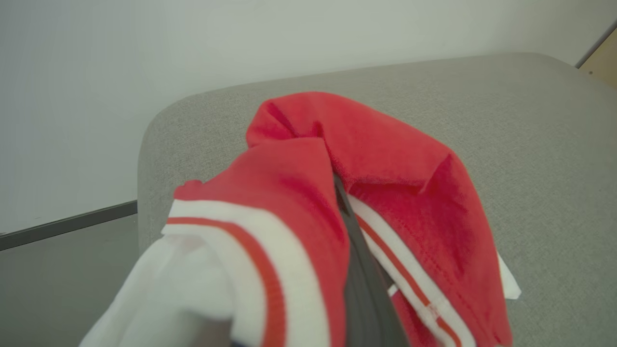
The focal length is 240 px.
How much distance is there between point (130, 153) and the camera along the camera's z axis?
0.46 metres

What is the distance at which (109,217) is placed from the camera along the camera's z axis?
48.9 cm

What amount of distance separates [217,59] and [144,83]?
0.385ft

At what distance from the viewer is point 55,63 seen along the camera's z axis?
11.43 inches

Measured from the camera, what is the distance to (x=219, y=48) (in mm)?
354

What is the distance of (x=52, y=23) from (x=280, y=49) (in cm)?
28.6

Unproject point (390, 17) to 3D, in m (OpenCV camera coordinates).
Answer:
(0.140, -0.265, 0.408)

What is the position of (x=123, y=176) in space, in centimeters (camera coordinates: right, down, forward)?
(-39.3, 1.2, 49.1)

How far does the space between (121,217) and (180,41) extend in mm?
393

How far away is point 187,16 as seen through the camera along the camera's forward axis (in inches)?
12.03

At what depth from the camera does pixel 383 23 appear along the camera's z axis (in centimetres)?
41.2

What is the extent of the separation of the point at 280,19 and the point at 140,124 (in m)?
0.30

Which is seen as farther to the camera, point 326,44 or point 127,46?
point 326,44

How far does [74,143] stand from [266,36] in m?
0.38

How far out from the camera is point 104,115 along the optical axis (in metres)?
0.38

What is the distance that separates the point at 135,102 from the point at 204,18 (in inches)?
7.14

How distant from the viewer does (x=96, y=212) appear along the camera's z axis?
1.611ft

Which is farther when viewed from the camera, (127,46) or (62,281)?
(62,281)

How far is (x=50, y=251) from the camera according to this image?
43.6 centimetres

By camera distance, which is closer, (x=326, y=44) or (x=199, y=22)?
(x=199, y=22)

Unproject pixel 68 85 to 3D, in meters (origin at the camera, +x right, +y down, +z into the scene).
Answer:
(-0.340, -0.120, 0.318)
